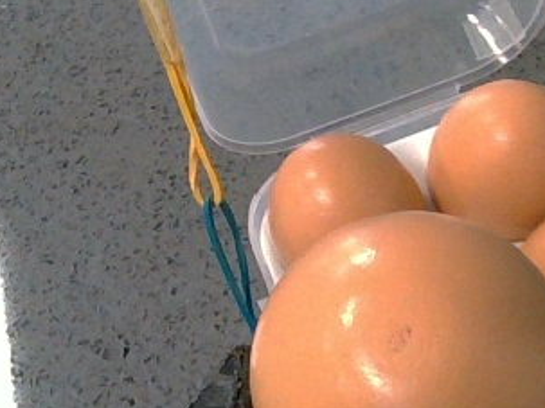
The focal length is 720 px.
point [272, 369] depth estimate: 0.085 m.
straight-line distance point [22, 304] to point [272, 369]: 0.181 m.
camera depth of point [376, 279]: 0.082 m.
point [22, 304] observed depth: 0.246 m.
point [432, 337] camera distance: 0.077 m.
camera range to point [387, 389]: 0.076 m.
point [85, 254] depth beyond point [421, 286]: 0.171 m.
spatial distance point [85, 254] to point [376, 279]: 0.186 m.
